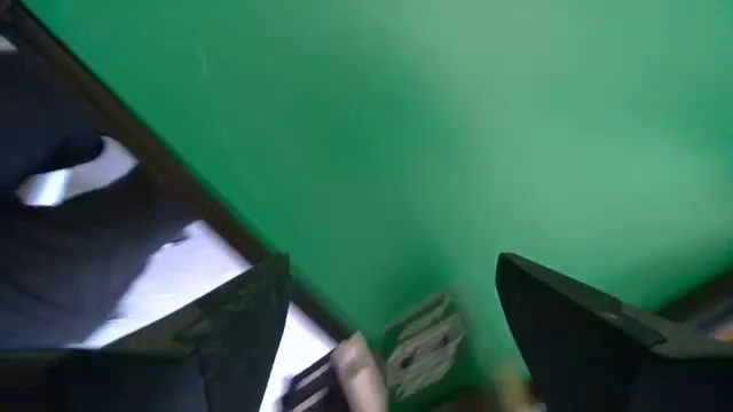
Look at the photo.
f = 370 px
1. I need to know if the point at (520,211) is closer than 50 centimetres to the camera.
Yes
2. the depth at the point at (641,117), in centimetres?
Approximately 20.7 centimetres
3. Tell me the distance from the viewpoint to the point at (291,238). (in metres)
Approximately 0.240 metres
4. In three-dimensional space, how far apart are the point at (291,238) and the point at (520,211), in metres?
Approximately 0.145 metres
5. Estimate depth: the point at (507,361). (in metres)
Approximately 0.265 metres
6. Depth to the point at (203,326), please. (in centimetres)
Approximately 6.2 centimetres
